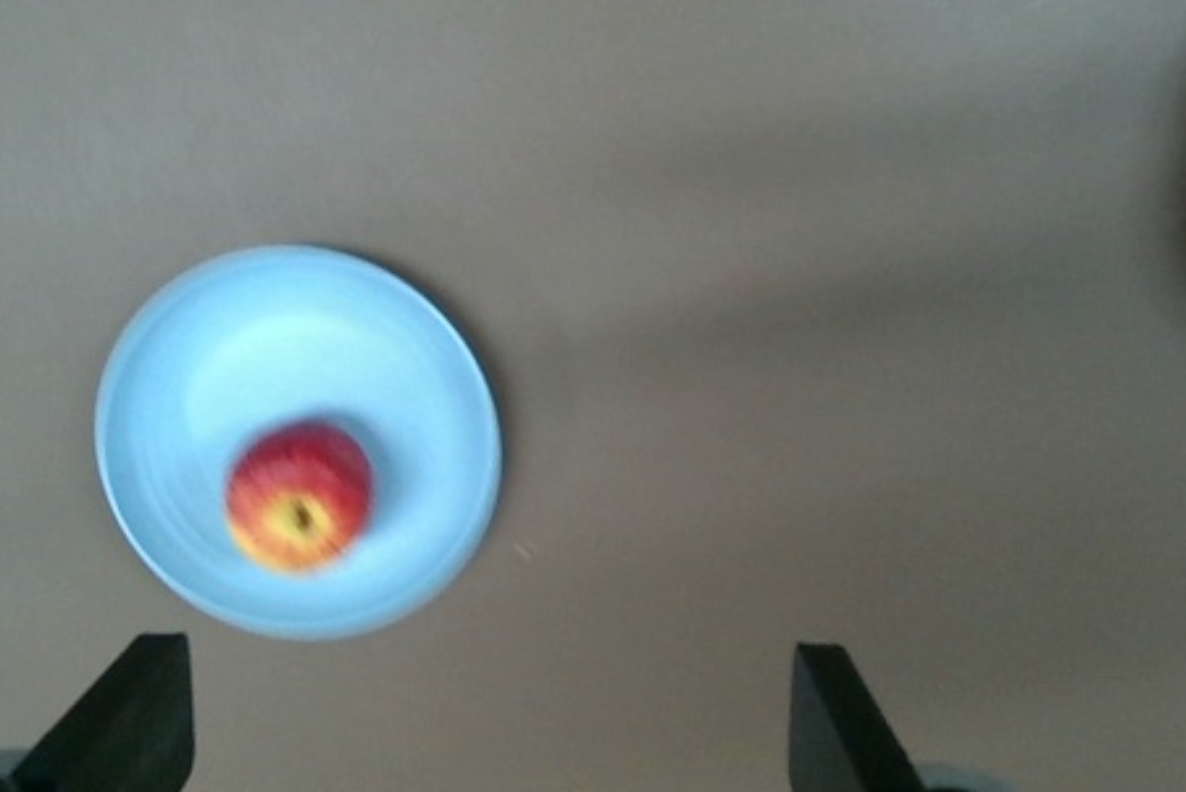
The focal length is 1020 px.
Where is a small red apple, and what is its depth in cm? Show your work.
Location: (301, 490)
Edge pixels: (244, 552), (354, 442)
Size in pixels = √((354 − 244)² + (552 − 442)²) = 156 px
Real size ≈ 7.1 cm
Distance from the camera = focal length × real size ÷ size in pixels = 1020 × 7.1 ÷ 156 = 46.4 cm
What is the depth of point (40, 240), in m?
0.512
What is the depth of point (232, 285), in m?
0.501
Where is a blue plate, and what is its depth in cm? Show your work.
Location: (261, 343)
Edge pixels: (152, 297), (442, 587)
Size in pixels = √((442 − 152)² + (587 − 297)²) = 410 px
Real size ≈ 20.5 cm
Distance from the camera = focal length × real size ÷ size in pixels = 1020 × 20.5 ÷ 410 = 51.0 cm
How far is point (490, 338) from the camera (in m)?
0.528
